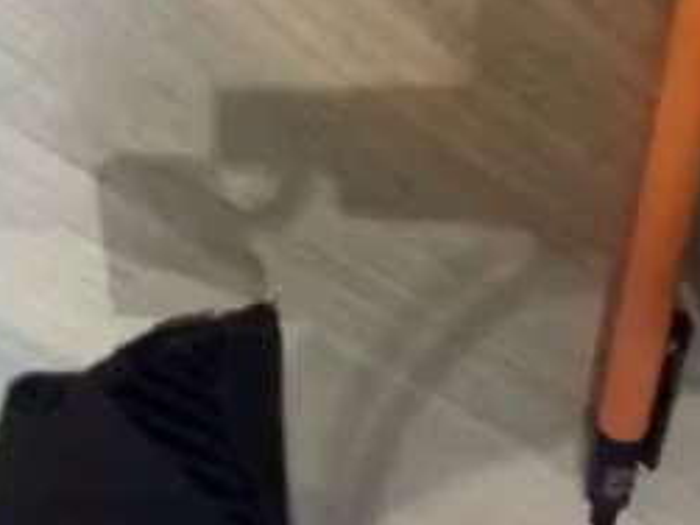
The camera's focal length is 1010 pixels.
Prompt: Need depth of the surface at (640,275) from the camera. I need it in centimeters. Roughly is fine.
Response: 20 centimeters

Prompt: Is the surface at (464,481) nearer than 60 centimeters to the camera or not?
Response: yes

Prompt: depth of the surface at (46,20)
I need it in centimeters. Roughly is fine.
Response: 17 centimeters

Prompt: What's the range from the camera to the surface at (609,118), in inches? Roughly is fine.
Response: 7 inches

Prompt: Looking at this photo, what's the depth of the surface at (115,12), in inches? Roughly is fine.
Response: 7 inches

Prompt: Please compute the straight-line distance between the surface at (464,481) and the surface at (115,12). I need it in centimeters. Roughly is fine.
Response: 14 centimeters

